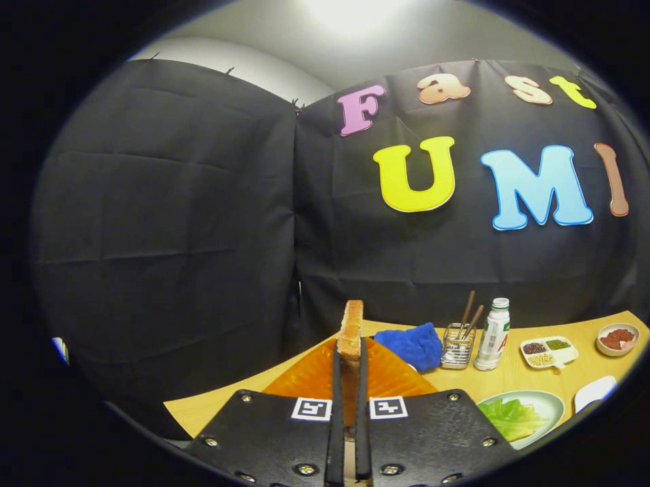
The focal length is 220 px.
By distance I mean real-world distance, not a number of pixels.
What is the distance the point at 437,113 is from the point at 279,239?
0.908 meters

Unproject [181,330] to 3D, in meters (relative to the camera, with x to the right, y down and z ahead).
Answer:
(-0.523, 0.336, 0.603)

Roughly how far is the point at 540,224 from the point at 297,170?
3.536 feet

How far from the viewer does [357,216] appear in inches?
33.47

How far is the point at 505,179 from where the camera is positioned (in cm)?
49.1

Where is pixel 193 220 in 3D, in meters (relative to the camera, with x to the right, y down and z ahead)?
(-0.475, -0.096, 0.692)

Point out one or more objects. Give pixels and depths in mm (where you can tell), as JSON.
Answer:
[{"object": "wooden table", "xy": [527, 379]}, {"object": "toasted bread slice", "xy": [351, 330]}, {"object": "white bottle", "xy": [493, 335], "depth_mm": 306}, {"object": "orange tray", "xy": [310, 375]}, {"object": "blue cloth", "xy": [414, 345], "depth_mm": 416}, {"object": "pale green plate", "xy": [547, 402]}]

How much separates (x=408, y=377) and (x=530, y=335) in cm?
68.8

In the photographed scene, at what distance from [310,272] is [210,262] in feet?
1.473

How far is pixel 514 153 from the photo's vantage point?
1.505 ft

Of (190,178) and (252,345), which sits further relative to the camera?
(252,345)

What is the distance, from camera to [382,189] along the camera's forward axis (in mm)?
784

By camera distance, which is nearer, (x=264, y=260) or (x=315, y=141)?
(x=264, y=260)

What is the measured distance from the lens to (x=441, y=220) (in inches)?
25.20

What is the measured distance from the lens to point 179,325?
604mm

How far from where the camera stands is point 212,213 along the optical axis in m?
0.754

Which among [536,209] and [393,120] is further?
[393,120]

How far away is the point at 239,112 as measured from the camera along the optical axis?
821 millimetres
